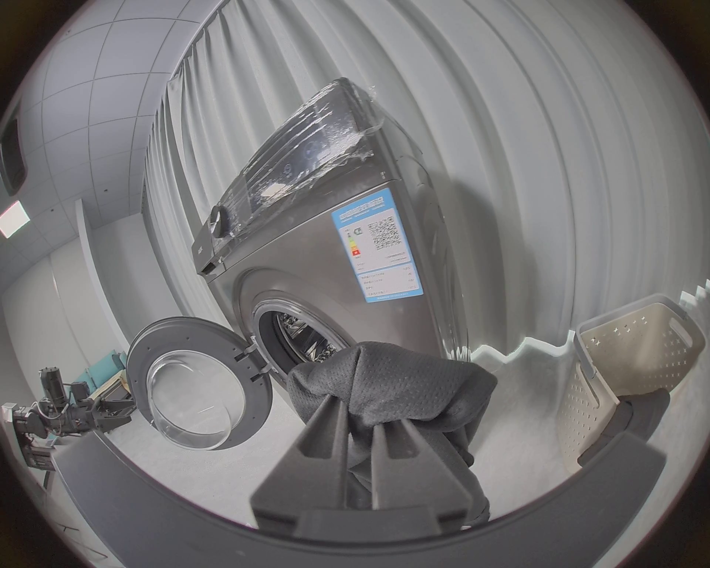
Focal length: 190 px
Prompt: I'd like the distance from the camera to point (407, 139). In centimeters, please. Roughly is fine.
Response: 29 centimeters

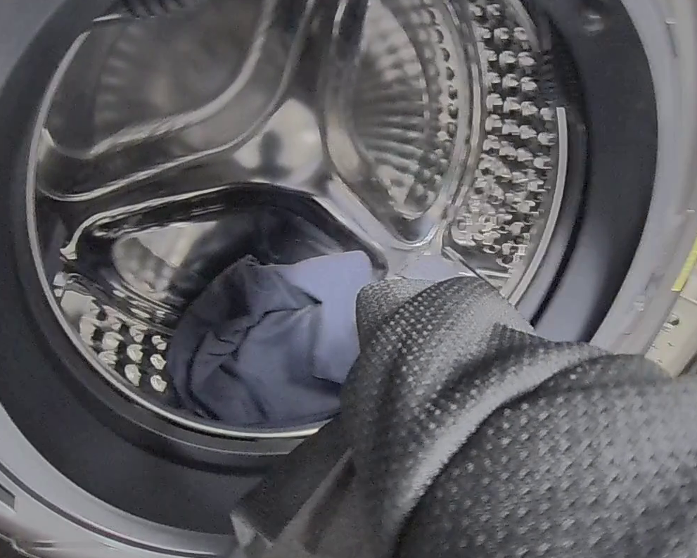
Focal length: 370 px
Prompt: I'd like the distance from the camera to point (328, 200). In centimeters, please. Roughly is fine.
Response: 40 centimeters

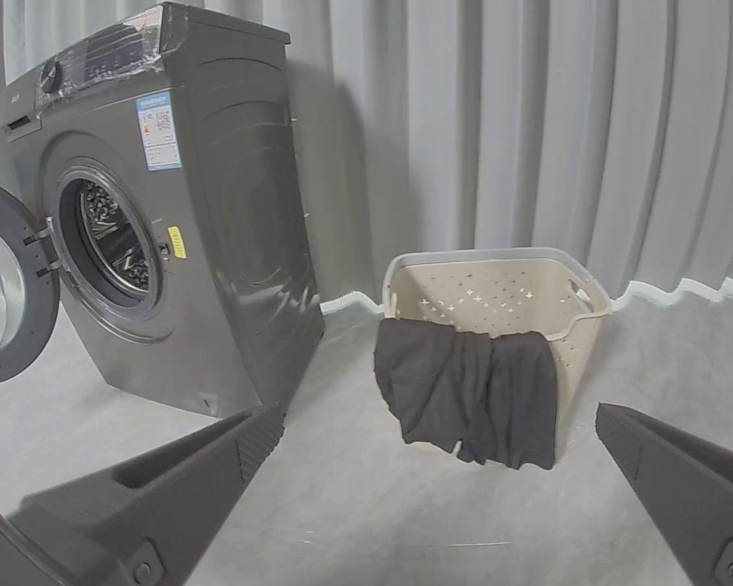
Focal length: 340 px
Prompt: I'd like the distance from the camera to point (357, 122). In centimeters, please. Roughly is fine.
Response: 84 centimeters

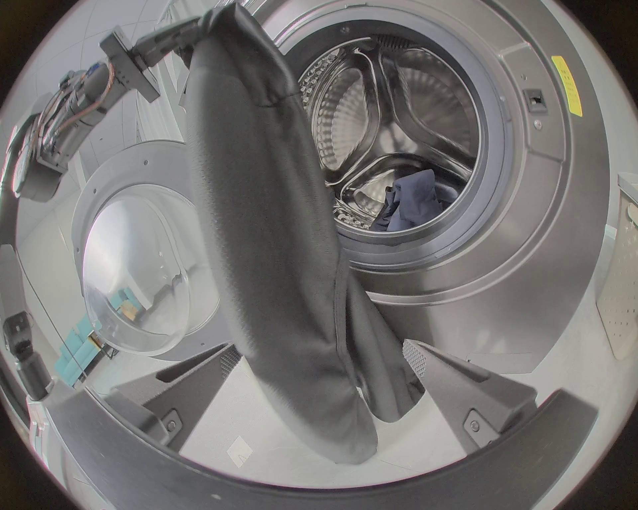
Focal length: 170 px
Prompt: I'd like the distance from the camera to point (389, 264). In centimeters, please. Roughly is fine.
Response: 22 centimeters

